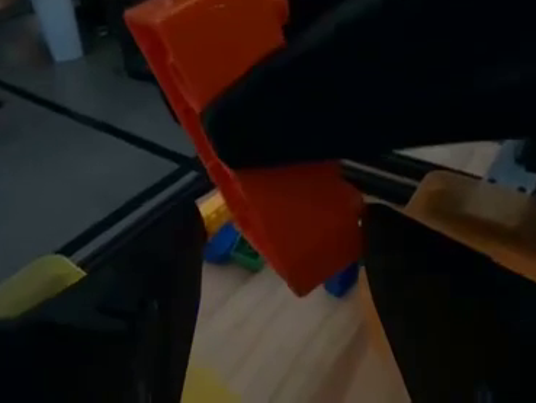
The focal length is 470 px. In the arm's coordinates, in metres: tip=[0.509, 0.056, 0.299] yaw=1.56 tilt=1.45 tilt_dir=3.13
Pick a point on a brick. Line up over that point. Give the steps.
Brick: pixel (211, 40)
Going straight down, the gripper lands at: (287, 227)
Error right in the image ≈ -0.014 m
Error up in the image ≈ -0.003 m
Image right, in the arm's axes = (cos(yaw), sin(yaw)) = (cos(1.56), sin(1.56)) = (0.011, 1.000)
Image up, in the arm's axes = (-sin(yaw), cos(yaw)) = (-1.000, 0.011)
Move = error right · image right + error up · image up = -0.014 · (0.011, 1.000) + (-0.003) · (-1.000, 0.011) = (0.003, -0.014) m
Goal = tip + move = (0.509, 0.056) + (0.003, -0.014) = (0.512, 0.042) m
Distance to move = √(0.003² + (-0.014)²) = 0.014 m
Already lined up (within 0.02 m)? 0.014 < 0.02, so yes
